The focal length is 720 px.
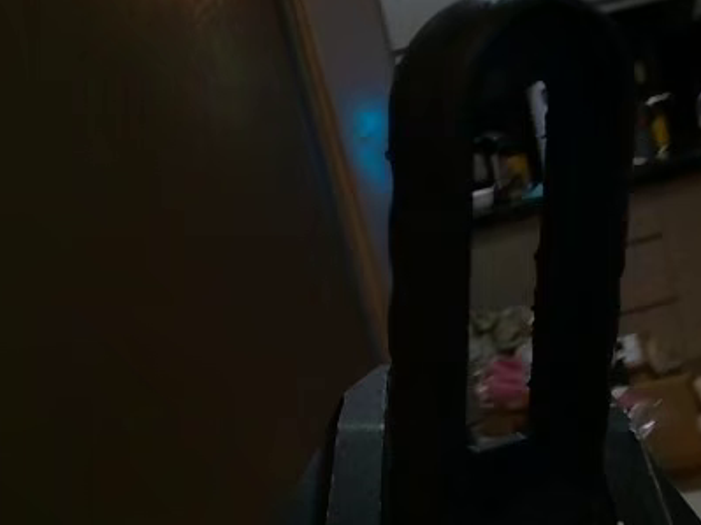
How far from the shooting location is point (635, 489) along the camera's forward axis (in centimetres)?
7.2

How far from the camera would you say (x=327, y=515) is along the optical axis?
72 mm

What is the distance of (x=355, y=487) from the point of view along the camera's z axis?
0.242 ft

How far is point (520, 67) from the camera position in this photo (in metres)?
0.065

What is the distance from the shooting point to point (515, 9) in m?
0.063

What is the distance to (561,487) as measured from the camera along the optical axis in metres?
0.072

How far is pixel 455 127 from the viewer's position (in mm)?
62

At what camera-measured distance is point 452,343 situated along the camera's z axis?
0.064 m

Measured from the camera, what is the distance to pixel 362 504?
72 millimetres
